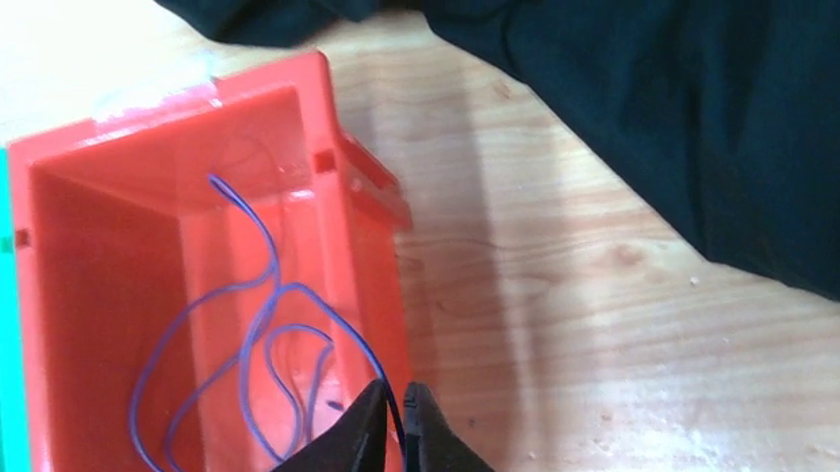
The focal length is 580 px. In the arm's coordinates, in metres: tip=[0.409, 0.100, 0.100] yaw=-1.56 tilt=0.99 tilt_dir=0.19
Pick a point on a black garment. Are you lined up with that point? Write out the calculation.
Black garment: at (791, 116)
Spot straight below the gripper: (465, 389)
Error right in the image ~ 0.101 m
Error up in the image ~ 0.075 m
Image right, in the arm's axes = (cos(yaw), sin(yaw)) = (cos(-1.56), sin(-1.56)) = (0.011, -1.000)
Image up, in the arm's axes = (-sin(yaw), cos(yaw)) = (1.000, 0.011)
Move = error right * image right + error up * image up = 0.101 * (0.011, -1.000) + 0.075 * (1.000, 0.011) = (0.076, -0.100) m
Goal = tip + move = (0.409, 0.100) + (0.076, -0.100) = (0.485, 0.000) m
Length of the move = sqrt(0.076**2 + (-0.100)**2) = 0.126 m
Lined up (within 0.02 m)? 0.126 >= 0.02, so no
